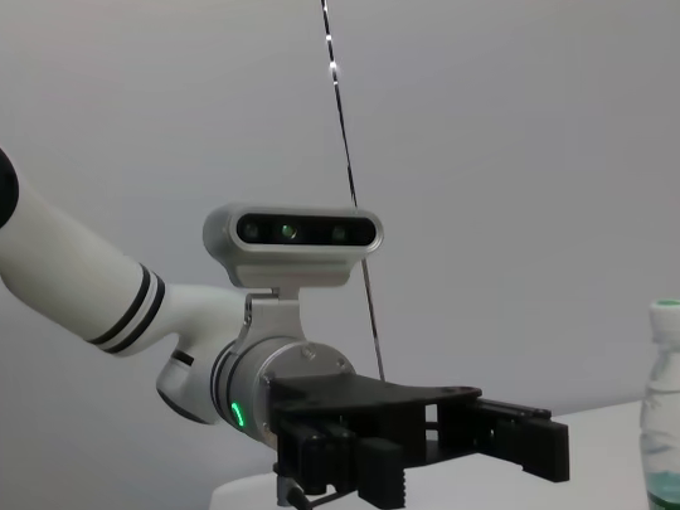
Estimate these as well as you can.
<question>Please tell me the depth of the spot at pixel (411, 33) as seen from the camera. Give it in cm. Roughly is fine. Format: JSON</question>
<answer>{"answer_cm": 81}</answer>
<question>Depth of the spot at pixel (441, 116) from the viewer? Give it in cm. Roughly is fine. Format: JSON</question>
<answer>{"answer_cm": 82}</answer>
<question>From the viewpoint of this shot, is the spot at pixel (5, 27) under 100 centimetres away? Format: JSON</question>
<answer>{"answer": true}</answer>
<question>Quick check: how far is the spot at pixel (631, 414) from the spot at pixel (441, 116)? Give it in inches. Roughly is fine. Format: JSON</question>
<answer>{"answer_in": 15}</answer>
